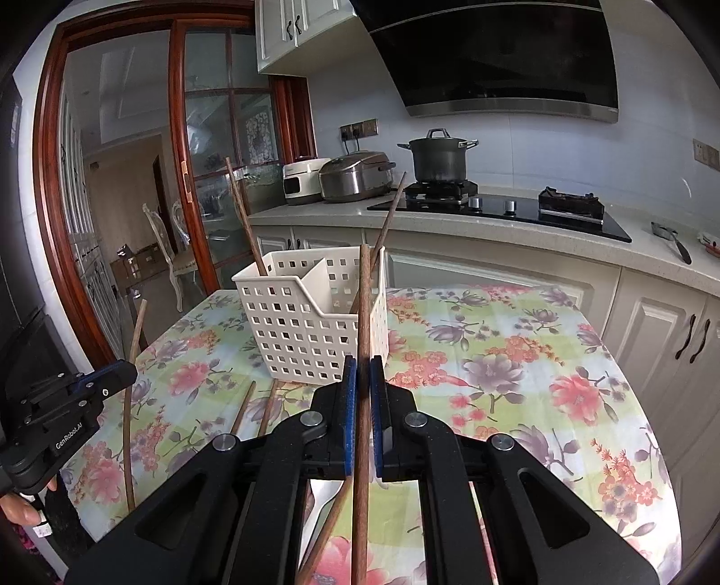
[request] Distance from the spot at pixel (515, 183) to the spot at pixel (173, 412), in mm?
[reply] The actual distance between the spot at pixel (173, 412) and the spot at pixel (515, 183) is close to 1298 mm.
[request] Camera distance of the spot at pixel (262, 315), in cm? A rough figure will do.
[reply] The range from the camera to the spot at pixel (262, 315) is 29 cm.
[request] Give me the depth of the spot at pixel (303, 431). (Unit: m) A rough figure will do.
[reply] From the viewpoint of this photo, the spot at pixel (303, 431) is 0.07 m away.
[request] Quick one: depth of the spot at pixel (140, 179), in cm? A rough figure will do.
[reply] The spot at pixel (140, 179) lies at roughly 376 cm from the camera.
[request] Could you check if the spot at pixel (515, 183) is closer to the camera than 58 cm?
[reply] Nope
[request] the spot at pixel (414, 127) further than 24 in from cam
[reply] Yep
